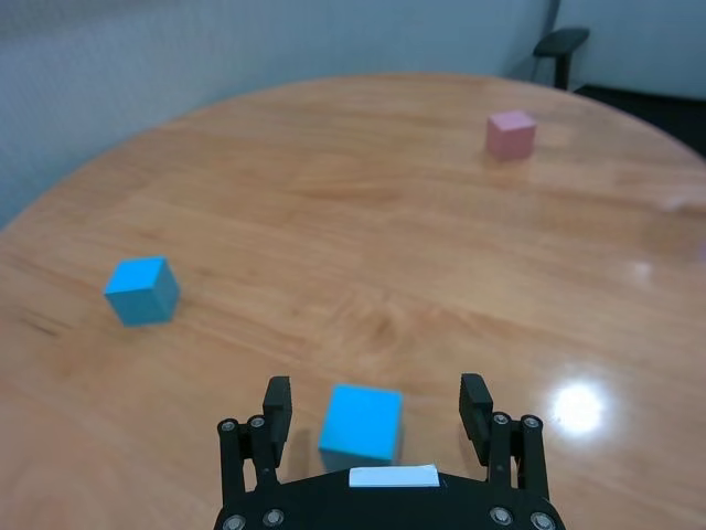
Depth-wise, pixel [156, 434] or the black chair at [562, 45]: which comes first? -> Pixel [156, 434] is in front.
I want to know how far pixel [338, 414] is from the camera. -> Depth: 17.8 cm.
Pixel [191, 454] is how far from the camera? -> Pixel [191, 454] sits about 20.6 cm away.
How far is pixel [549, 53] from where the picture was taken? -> Around 104.1 cm.
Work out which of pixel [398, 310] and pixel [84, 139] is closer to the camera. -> It looks like pixel [398, 310] is nearer.
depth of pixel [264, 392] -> About 22.8 cm from the camera.
